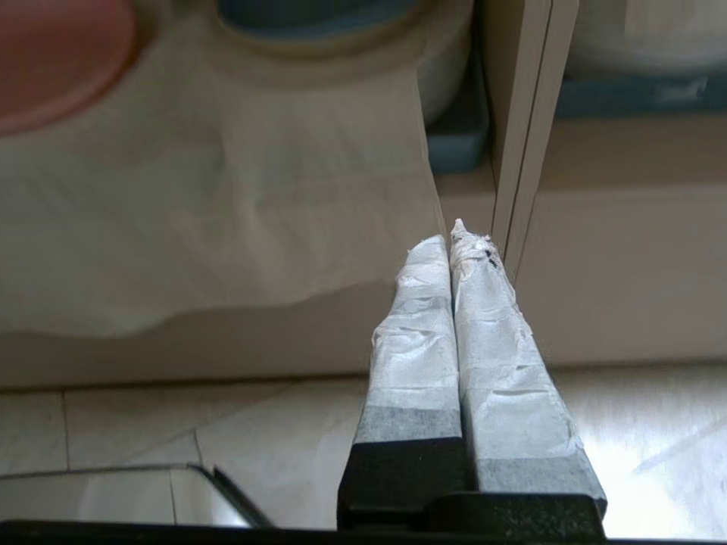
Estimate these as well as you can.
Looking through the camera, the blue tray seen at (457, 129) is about 38.2 centimeters away.
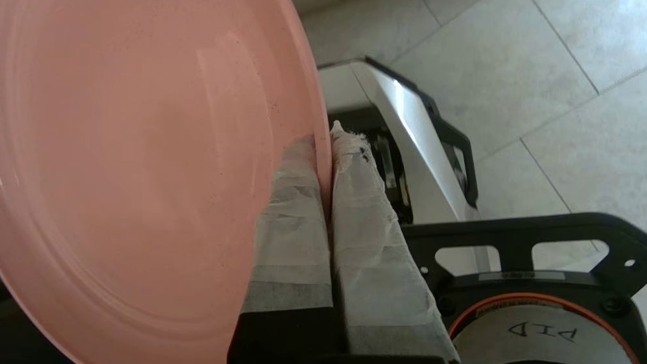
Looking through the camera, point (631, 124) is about 96.9 centimeters away.
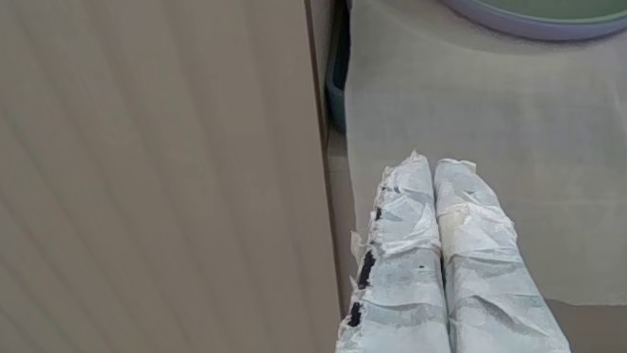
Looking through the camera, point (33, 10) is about 36.0 centimeters away.
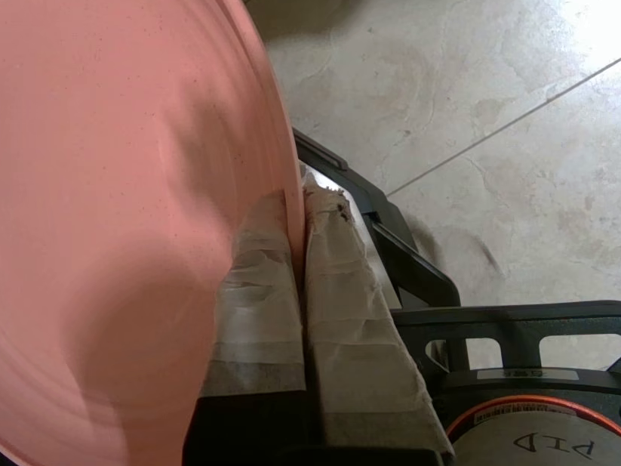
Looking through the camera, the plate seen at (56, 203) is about 19.3 centimeters away.
